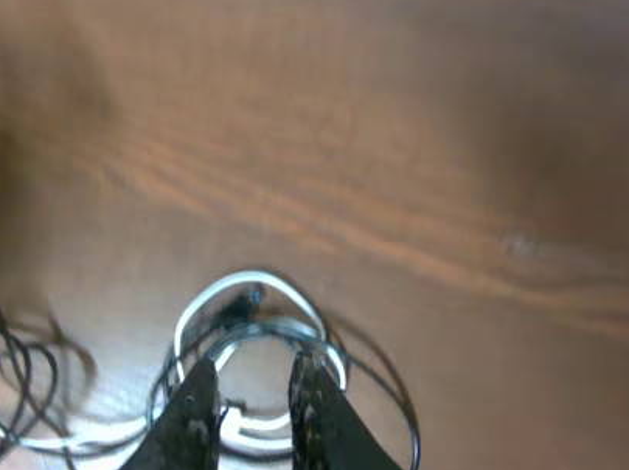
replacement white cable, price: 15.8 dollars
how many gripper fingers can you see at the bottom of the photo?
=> there are two gripper fingers.
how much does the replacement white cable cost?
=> it costs 15.8 dollars.
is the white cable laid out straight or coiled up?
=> coiled up
How far does the TCP still need to travel forward to reach the level of the coil located at 247,278? Roughly is fine. Write numbers in words.
=> twenty-six centimetres
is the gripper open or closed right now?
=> the gripper is open.
